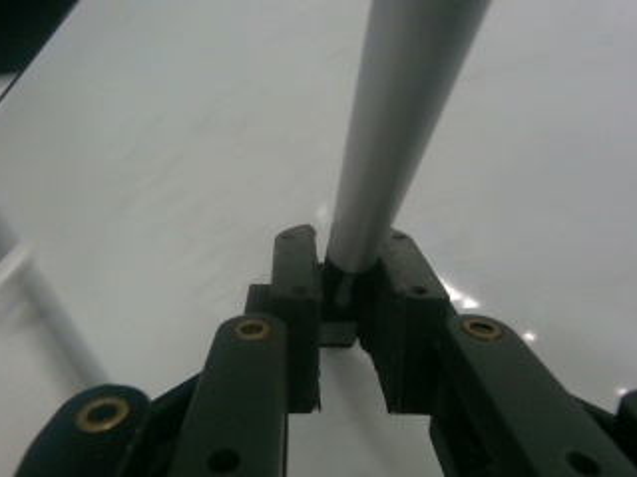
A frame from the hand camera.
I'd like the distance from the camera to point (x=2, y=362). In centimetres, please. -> 18.1 centimetres.
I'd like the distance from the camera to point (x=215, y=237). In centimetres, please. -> 14.8 centimetres.
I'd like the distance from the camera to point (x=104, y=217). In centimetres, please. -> 17.4 centimetres.
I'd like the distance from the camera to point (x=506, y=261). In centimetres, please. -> 11.0 centimetres.
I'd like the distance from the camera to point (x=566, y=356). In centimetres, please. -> 9.8 centimetres.
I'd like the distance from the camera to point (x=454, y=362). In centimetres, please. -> 6.8 centimetres.
